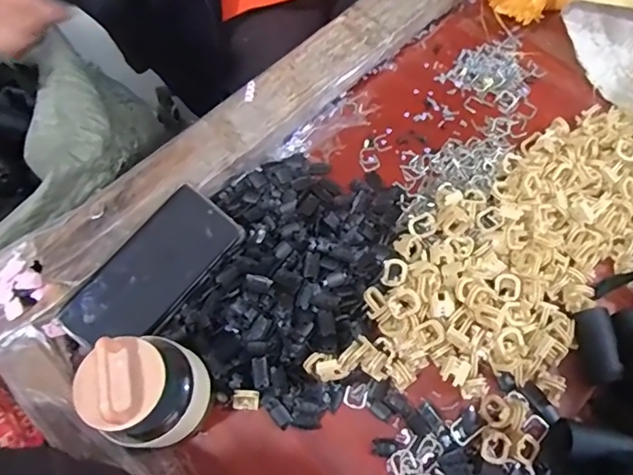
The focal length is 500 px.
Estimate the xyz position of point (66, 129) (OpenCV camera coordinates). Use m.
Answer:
(-0.275, -0.119, 0.569)

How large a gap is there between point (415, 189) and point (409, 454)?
0.25 metres

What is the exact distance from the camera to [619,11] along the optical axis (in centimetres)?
49.7

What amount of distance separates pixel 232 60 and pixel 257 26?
58 mm

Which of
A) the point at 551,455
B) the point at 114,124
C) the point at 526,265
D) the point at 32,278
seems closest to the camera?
the point at 551,455

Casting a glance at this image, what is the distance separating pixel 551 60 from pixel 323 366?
0.42 metres

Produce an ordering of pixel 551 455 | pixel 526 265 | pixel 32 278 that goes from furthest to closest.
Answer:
pixel 32 278
pixel 526 265
pixel 551 455

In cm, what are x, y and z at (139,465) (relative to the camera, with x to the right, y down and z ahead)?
(-14.3, 18.4, 41.1)

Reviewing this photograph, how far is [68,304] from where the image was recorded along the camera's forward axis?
0.45 m

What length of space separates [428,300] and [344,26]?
0.32 meters

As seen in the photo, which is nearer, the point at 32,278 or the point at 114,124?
the point at 32,278

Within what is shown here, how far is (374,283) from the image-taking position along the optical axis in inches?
17.49

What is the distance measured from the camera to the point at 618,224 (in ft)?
1.46

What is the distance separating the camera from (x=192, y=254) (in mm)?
467

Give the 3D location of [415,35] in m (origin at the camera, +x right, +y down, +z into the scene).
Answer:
(0.114, -0.234, 0.565)

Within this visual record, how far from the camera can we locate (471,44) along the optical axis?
0.56m

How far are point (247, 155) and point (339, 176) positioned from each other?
9.5 cm

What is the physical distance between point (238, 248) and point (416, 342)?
18.5 centimetres

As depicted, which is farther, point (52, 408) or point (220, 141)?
point (220, 141)

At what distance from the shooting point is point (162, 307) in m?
0.46

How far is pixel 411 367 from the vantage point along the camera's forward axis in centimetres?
42.9

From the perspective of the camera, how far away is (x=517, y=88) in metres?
0.53

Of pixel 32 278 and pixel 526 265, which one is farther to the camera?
pixel 32 278
